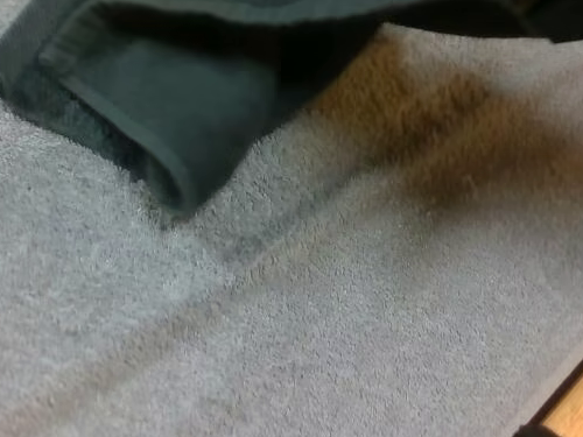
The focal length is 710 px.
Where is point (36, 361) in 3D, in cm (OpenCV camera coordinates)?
(-10.5, 5.9, 29.5)

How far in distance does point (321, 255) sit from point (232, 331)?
60 mm

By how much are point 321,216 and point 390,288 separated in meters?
0.050

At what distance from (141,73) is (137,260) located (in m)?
0.086

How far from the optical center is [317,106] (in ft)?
1.268

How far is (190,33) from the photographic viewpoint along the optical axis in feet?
1.086

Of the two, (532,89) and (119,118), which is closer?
(119,118)

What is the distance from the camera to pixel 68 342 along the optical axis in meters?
0.302

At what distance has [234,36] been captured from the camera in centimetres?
33.2

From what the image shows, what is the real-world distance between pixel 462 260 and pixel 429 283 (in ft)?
0.082

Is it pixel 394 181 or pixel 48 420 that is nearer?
pixel 48 420

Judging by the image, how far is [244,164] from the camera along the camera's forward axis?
0.359 metres

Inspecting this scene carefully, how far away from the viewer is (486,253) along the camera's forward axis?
1.250ft

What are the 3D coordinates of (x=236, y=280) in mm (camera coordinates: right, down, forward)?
(-26, 29, 334)

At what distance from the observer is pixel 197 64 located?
328mm

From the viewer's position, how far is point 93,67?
1.101 feet

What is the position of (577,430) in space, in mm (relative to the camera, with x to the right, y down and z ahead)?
(142, 105, 354)

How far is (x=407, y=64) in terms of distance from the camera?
1.369ft

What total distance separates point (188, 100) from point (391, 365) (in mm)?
156

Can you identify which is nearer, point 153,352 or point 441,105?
point 153,352

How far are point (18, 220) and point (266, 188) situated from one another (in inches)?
4.60
